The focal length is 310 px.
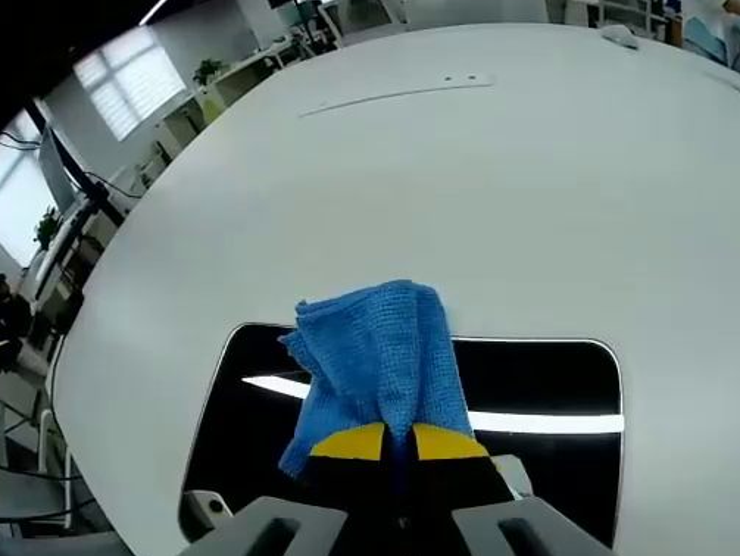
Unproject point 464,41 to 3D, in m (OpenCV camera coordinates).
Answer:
(0.191, -0.505, 0.494)

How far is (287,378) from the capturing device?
0.537ft

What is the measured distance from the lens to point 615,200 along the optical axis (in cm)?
16.4

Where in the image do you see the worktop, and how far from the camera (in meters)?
(483, 194), 0.204 meters

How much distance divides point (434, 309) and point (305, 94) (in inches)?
21.68

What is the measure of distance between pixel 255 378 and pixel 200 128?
498.5cm

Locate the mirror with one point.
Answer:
(542, 378)

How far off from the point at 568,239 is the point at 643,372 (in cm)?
9.3

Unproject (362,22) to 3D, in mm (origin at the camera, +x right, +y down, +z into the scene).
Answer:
(-68, -1544, 1398)

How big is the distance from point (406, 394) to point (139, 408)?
0.783 feet

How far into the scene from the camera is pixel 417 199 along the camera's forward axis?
0.727ft

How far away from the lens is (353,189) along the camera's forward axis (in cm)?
25.4

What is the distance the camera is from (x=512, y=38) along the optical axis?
0.460 meters

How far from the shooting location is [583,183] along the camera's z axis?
0.182 m

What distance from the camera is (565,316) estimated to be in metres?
0.135

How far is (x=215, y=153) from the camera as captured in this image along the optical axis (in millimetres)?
490

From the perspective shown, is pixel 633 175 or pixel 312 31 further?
pixel 312 31

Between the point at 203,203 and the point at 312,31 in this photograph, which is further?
the point at 312,31

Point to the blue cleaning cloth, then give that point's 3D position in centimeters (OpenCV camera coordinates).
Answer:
[380,356], at (0.4, 3.0, 11.7)

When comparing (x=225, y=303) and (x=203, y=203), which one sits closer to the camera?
(x=225, y=303)
